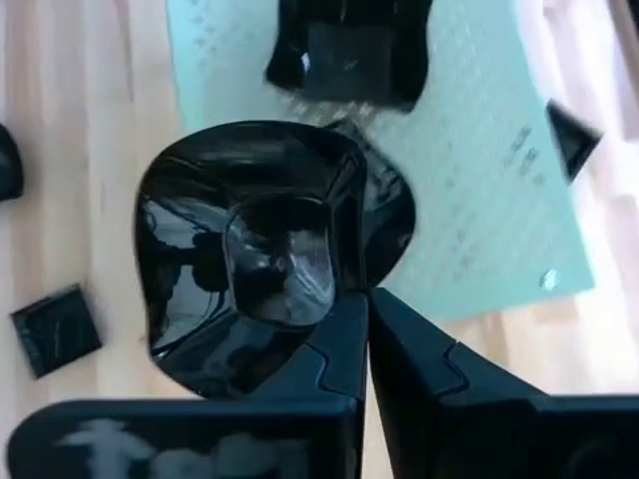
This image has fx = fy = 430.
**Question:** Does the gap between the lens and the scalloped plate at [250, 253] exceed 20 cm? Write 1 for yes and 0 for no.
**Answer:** 0

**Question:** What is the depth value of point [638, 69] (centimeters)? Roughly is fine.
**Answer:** 44 cm, roughly.

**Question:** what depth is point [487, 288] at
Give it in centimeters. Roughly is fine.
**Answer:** 25 cm, roughly.

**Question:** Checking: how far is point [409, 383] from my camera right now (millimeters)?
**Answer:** About 72 mm from the camera.

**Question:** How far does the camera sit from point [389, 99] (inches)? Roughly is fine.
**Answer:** Its depth is about 10 in.

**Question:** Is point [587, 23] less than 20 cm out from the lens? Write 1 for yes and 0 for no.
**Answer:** 0

